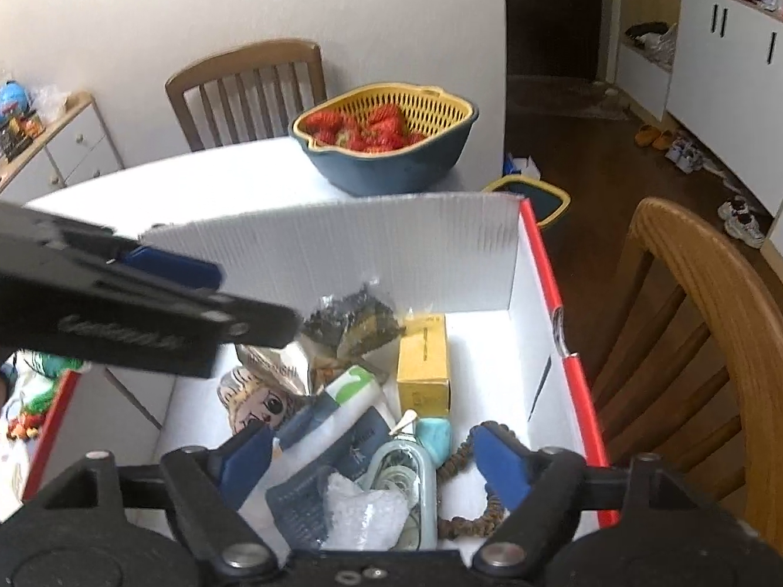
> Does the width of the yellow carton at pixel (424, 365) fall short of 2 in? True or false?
true
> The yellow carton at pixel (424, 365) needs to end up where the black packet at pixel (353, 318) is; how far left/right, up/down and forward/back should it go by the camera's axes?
1.7 in left, 1.1 in up, 0.4 in forward
